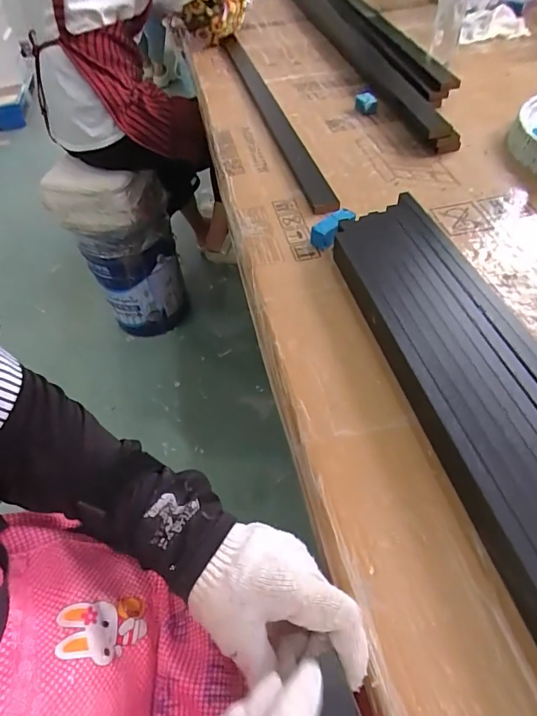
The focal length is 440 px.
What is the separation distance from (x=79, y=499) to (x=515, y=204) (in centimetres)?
59.9

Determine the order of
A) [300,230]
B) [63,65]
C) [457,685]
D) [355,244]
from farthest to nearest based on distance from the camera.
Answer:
[63,65], [300,230], [355,244], [457,685]

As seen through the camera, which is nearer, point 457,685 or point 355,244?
point 457,685

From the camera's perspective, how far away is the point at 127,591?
1.088 ft

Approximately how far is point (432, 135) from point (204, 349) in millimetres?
987

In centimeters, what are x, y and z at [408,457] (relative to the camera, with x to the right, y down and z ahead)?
(11.4, 8.1, 35.7)

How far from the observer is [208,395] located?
134.1 centimetres

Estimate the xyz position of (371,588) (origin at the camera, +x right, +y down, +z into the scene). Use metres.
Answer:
(0.071, 0.159, 0.303)

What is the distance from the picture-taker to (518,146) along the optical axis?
603 mm

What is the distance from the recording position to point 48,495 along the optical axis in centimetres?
30.7

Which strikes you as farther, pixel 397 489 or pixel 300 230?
pixel 300 230

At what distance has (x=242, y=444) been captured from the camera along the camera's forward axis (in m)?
1.219

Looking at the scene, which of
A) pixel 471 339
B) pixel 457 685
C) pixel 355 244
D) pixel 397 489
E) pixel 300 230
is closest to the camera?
pixel 457 685

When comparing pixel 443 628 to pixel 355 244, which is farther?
pixel 355 244

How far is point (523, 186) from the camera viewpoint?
0.570 metres

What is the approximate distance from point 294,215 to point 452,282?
0.239m

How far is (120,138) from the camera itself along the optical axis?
0.996 meters

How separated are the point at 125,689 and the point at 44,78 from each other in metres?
1.119

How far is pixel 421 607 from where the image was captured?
0.964ft

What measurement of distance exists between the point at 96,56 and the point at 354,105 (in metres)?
0.593

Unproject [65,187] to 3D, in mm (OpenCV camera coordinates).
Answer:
(-502, -421, 1085)

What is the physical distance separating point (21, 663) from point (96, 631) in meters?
0.047

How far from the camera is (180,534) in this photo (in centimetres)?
29.6
